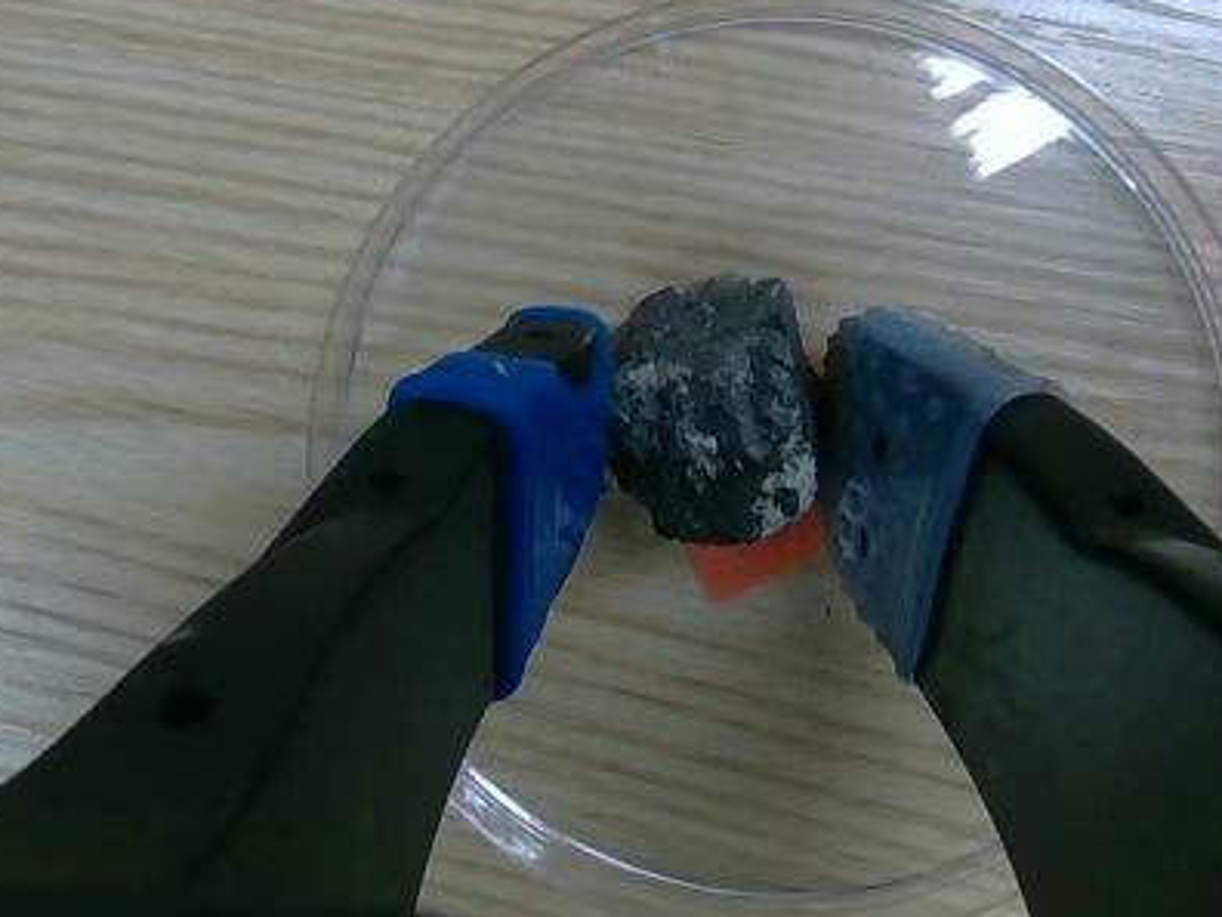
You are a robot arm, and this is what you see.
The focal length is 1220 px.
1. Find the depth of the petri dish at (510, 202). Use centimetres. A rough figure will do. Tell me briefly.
The petri dish at (510, 202) appears at a camera distance of 13 cm.
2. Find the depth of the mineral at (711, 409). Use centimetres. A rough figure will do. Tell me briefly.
The mineral at (711, 409) appears at a camera distance of 13 cm.
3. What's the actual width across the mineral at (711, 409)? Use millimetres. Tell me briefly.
The real width of the mineral at (711, 409) is roughly 22 mm.
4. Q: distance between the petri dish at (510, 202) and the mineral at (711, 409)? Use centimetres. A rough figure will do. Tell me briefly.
Going straight from the petri dish at (510, 202) to the mineral at (711, 409) covers 3 cm.
